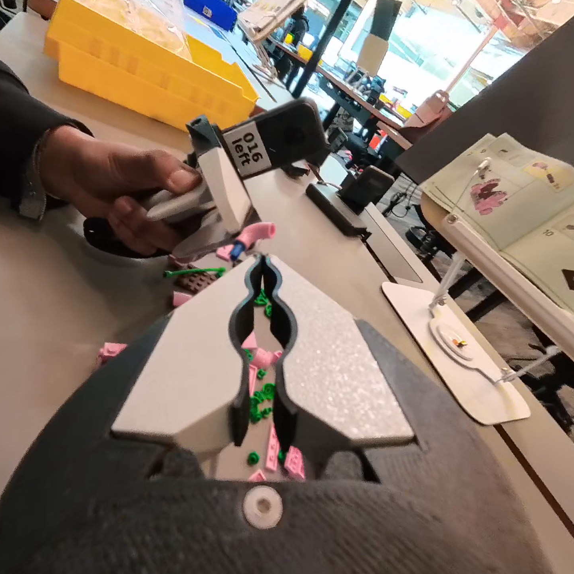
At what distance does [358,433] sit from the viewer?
6.6 cm

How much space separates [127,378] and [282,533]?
0.155 ft

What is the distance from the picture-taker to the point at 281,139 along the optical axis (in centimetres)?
26.8

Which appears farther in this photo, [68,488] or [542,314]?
[542,314]

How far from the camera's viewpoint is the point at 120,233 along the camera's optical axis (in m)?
0.226

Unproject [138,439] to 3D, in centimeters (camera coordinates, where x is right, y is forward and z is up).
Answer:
(-3.0, 6.2, -3.0)

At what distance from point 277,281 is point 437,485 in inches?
2.92

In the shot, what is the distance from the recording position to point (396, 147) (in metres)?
2.351

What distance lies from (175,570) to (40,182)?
0.294 meters

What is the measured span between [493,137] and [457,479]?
0.484 meters

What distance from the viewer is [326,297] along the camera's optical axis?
10.5 centimetres

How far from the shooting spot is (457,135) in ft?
1.471

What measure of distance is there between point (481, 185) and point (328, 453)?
1.426 feet

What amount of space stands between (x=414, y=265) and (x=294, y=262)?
0.345m

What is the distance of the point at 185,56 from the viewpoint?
1.805ft

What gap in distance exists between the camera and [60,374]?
7.29 inches

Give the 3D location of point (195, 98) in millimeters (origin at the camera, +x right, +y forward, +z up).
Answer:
(-145, 492, 295)

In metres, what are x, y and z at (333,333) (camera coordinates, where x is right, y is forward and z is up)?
(0.013, 0.090, -0.013)

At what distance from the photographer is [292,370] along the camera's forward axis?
0.258 feet

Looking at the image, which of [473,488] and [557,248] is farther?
[557,248]
